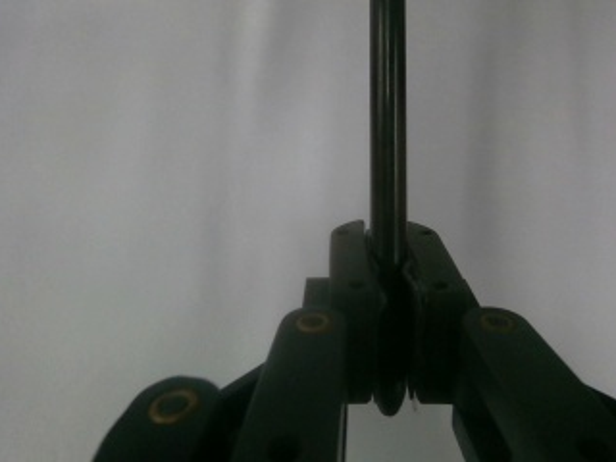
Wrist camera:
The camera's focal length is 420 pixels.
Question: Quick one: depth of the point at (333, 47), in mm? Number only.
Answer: 161

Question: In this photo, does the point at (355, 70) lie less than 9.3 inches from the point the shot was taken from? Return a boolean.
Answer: true

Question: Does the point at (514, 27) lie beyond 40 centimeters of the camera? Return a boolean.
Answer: false

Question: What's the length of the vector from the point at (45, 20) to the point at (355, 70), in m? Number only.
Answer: 0.112

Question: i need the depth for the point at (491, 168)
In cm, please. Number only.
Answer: 15.5

